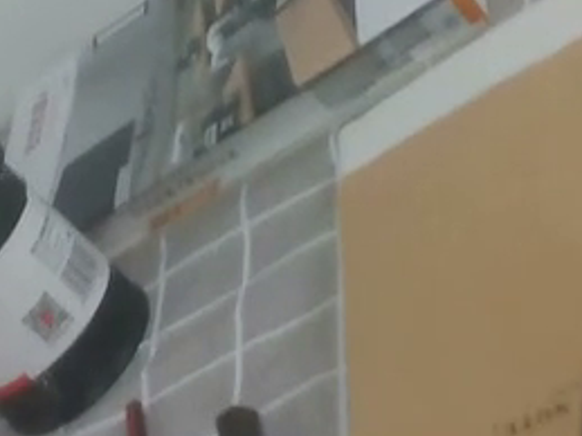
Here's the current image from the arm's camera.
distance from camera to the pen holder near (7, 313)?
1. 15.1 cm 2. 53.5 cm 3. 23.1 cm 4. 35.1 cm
2
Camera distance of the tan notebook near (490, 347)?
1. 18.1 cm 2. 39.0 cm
2
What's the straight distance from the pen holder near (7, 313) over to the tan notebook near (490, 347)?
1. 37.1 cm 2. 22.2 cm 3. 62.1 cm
2
